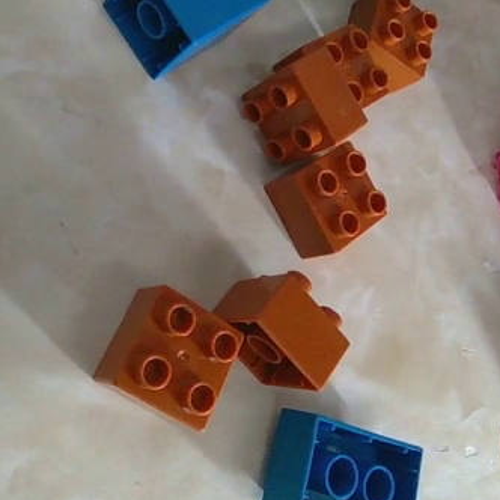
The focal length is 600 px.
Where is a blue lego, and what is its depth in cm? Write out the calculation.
Location: (341, 478)
Edge pixels: (268, 460), (417, 493)
Size in the image = √((417 - 268)² + (493 - 460)²) = 153 px
True size ≈ 5.2 cm
Depth = focal length · true size / size in the image = 600 · 5.2 / 153 = 20.4 cm
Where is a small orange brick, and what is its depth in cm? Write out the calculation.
Location: (294, 347)
Edge pixels: (242, 281), (326, 382)
Size in the image = √((326 - 242)² + (382 - 281)²) = 131 px
True size ≈ 4.1 cm
Depth = focal length · true size / size in the image = 600 · 4.1 / 131 = 18.8 cm
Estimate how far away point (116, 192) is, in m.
0.192
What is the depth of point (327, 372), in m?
0.178
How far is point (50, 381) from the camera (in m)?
0.170
